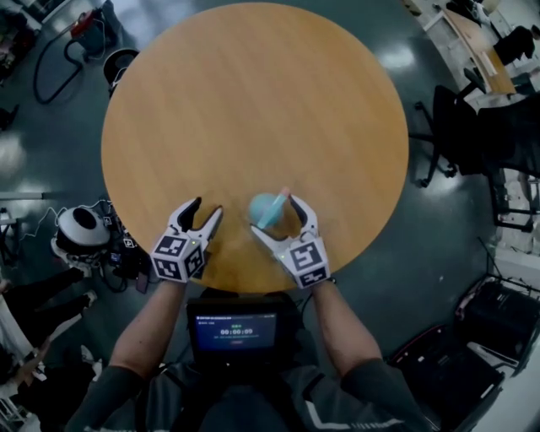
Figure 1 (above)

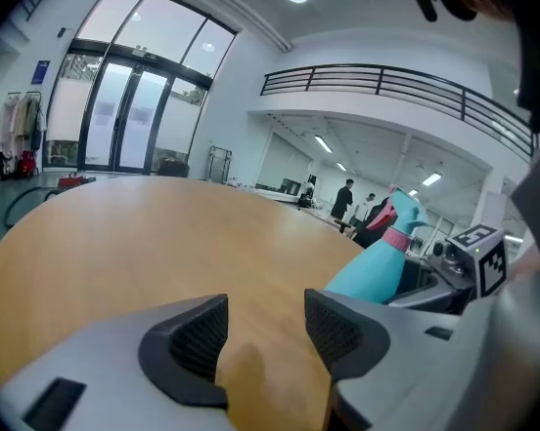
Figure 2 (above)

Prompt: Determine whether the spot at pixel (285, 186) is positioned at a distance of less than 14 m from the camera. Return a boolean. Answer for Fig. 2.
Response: True

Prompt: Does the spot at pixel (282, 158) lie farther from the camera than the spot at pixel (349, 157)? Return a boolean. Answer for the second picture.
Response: True

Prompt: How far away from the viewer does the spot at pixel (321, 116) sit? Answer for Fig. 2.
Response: 2.85 m

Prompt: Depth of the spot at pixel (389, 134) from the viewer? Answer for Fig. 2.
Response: 2.25 m

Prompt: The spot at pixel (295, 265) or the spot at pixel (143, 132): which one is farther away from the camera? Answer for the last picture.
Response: The spot at pixel (143, 132)

